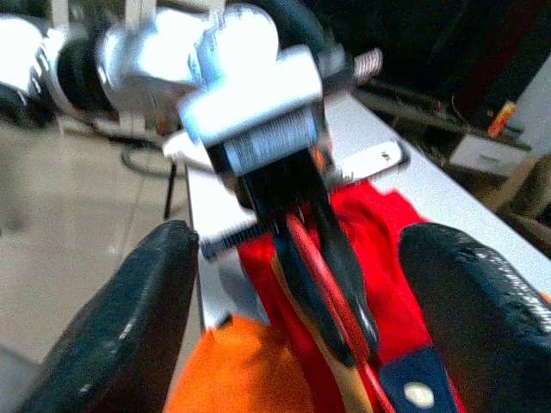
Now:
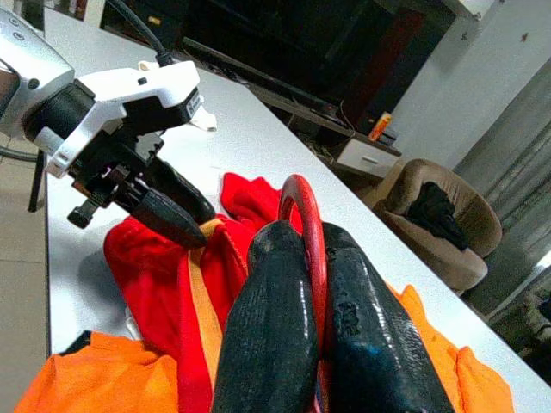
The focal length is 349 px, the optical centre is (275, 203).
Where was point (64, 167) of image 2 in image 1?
moved
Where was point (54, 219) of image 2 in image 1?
[198, 222]
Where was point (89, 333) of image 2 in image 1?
[231, 317]
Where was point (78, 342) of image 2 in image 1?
[225, 322]
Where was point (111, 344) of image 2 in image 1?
[248, 324]
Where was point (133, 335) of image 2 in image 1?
[265, 319]
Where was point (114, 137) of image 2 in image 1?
hidden
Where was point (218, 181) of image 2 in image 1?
hidden
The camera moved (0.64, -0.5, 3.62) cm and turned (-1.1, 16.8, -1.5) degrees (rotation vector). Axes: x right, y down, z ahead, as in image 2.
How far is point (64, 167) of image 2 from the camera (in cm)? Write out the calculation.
Same point in image 1: it moved, so can't triangulate
Estimated depth ≈ 21.1 cm
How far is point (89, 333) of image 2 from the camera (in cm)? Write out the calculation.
Same point in image 1: (231, 317)
Lens distortion: small
Without the rotation = (231, 317) rotated by (1.1, -16.8, 1.5) degrees = (117, 316)
Shift in x = 117 - 89 = 28 px
Pixels from centre = 117 - 275 = -158 px
Depth = (focal length × move right - pixels from centre × move ahead) / shift = (349 × 0.64 - (-158) × 3.62) / 28 = (223.36 - (-571.96)) / 28 = 795.32 / 28 = 28.4 cm
